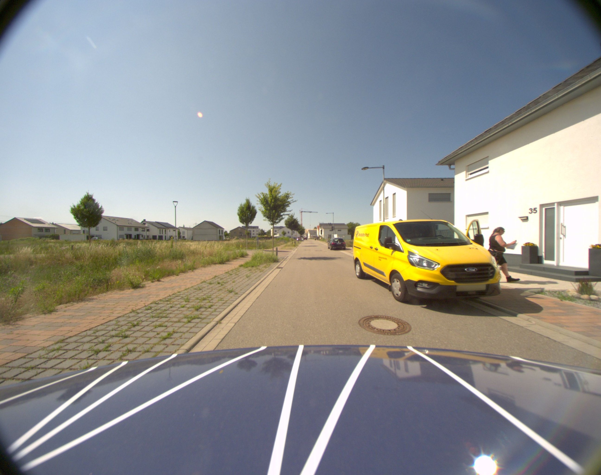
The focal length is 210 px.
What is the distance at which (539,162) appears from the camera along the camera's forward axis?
7768mm

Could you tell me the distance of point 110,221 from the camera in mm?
74241

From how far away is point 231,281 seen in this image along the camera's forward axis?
321 inches

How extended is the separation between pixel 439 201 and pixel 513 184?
9472 mm

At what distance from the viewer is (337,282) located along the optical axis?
7.94m

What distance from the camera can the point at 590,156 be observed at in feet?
20.9

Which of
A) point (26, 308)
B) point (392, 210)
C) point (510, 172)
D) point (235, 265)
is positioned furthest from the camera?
point (392, 210)

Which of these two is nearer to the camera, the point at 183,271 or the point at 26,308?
the point at 26,308

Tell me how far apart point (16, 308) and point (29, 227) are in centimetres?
12042

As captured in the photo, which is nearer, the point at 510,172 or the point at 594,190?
the point at 594,190

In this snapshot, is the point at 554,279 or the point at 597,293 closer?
the point at 597,293

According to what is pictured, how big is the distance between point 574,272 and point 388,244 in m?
6.92

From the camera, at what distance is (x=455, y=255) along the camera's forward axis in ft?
14.4

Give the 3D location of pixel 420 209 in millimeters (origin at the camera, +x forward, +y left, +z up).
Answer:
(17664, -9911, 2529)

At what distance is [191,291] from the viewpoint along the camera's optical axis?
658 cm

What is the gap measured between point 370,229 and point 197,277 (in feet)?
23.0

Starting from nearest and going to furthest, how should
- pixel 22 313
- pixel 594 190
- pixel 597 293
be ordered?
1. pixel 22 313
2. pixel 597 293
3. pixel 594 190

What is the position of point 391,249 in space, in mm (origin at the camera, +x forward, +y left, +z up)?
(4970, -2108, -231)

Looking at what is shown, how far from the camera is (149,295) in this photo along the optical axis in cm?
605

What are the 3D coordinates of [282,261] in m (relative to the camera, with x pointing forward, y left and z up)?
(14.90, 1.35, -1.54)

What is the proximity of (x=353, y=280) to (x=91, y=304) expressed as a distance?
7644 mm

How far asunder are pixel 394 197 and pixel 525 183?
1254 centimetres

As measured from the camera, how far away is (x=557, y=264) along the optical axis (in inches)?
287
